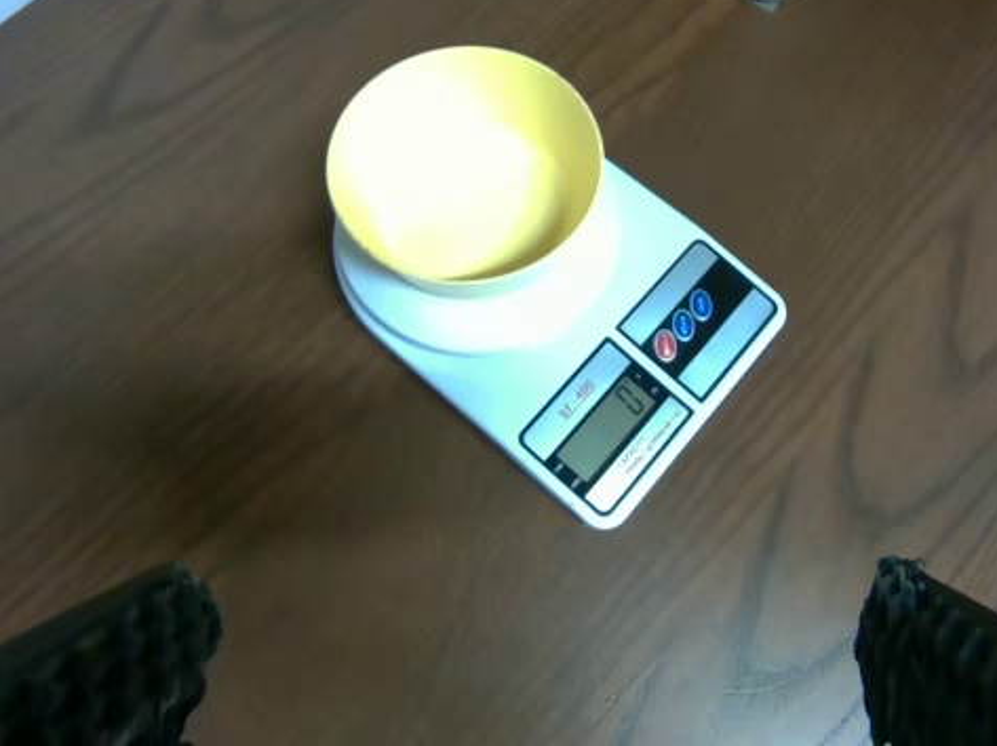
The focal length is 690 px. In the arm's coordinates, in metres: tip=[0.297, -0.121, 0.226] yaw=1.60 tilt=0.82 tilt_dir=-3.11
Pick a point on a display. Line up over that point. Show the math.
Display: pixel (610, 426)
Going straight down, the gripper lands at: (541, 622)
Error right in the picture ≈ 0.032 m
Error up in the picture ≈ 0.086 m
Picture right, in the arm's axes = (cos(yaw), sin(yaw)) = (cos(1.60), sin(1.60)) = (-0.029, 1.000)
Picture up, in the arm's axes = (-sin(yaw), cos(yaw)) = (-1.000, -0.029)
Move = error right × picture right + error up × picture up = 0.032 × (-0.029, 1.000) + 0.086 × (-1.000, -0.029) = (-0.087, 0.030) m
New position = tip + move = (0.297, -0.121) + (-0.087, 0.030) = (0.210, -0.091) m
Length of the move = √((-0.087)² + 0.030²) = 0.092 m
Lined up already (within 0.02 m)? 0.092 ≥ 0.02, so no
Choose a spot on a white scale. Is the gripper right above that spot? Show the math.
White scale: pixel (591, 363)
Going straight down, the gripper lands at: (541, 622)
Error right in the picture ≈ 0.022 m
Error up in the picture ≈ 0.116 m
Picture right, in the arm's axes = (cos(yaw), sin(yaw)) = (cos(1.60), sin(1.60)) = (-0.029, 1.000)
Picture up, in the arm's axes = (-sin(yaw), cos(yaw)) = (-1.000, -0.029)
Move = error right × picture right + error up × picture up = 0.022 × (-0.029, 1.000) + 0.116 × (-1.000, -0.029) = (-0.117, 0.019) m
New position = tip + move = (0.297, -0.121) + (-0.117, 0.019) = (0.180, -0.102) m
Length of the move = √((-0.117)² + 0.019²) = 0.119 m
Lined up (within 0.02 m)? 0.119 ≥ 0.02, so no
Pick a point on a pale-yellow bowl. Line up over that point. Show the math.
Pale-yellow bowl: pixel (464, 152)
Going straight down, the gripper lands at: (541, 622)
Error right in the picture ≈ -0.040 m
Error up in the picture ≈ 0.215 m
Picture right, in the arm's axes = (cos(yaw), sin(yaw)) = (cos(1.60), sin(1.60)) = (-0.029, 1.000)
Picture up, in the arm's axes = (-sin(yaw), cos(yaw)) = (-1.000, -0.029)
Move = error right × picture right + error up × picture up = -0.040 × (-0.029, 1.000) + 0.215 × (-1.000, -0.029) = (-0.214, -0.046) m
New position = tip + move = (0.297, -0.121) + (-0.214, -0.046) = (0.083, -0.167) m
Length of the move = √((-0.214)² + (-0.046)²) = 0.219 m
Lined up already (within 0.02 m)? 0.219 ≥ 0.02, so no
